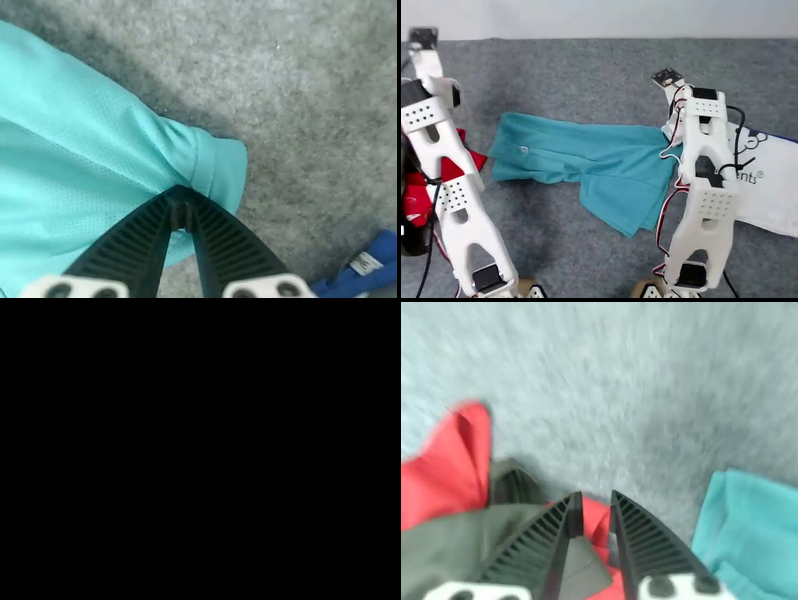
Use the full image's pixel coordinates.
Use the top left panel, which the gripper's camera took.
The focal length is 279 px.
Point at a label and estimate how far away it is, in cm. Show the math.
Location: (366, 262)
Endpoints: (358, 273), (373, 257)
Apparent size = √((373 − 358)² + (273 − 257)²) = 22 px
Actual size ≈ 1.0 cm
Distance from the camera = focal length × actual size ÷ apparent size = 279 × 1.0 ÷ 22 = 12.7 cm
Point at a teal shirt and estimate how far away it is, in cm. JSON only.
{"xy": [94, 161], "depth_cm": 11.5}
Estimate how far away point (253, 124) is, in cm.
11.9
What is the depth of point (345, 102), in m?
0.117
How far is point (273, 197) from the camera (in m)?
0.131
